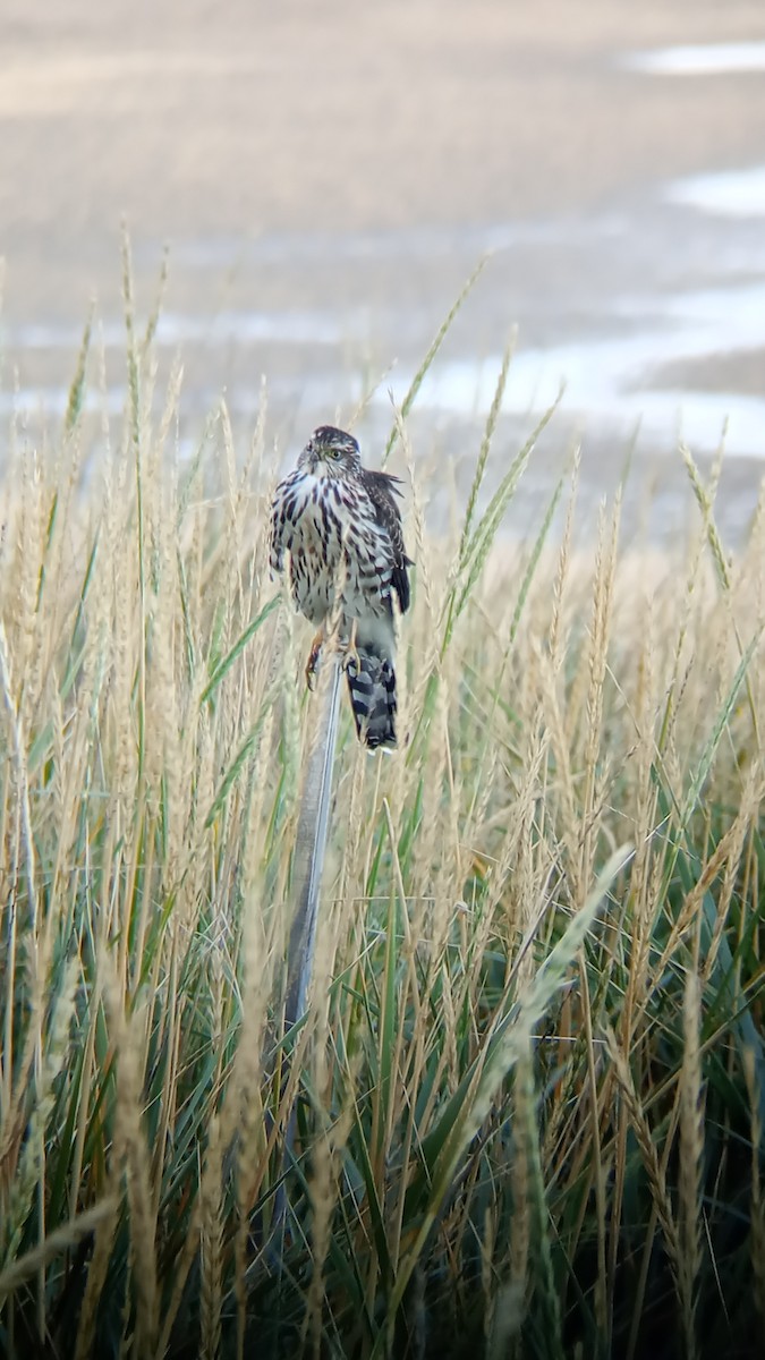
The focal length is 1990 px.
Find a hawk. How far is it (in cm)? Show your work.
Position in the image: (350, 564)
Edges: (320, 426), (380, 744)
Apparent size = √((380 - 320)² + (744 - 426)²) = 324 px
Real size ≈ 32.0 cm
Depth = focal length × real size / apparent size = 1990 × 32.0 / 324 = 196.5 cm
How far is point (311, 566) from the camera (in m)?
1.949
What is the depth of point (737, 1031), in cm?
224.9
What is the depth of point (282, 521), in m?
1.946
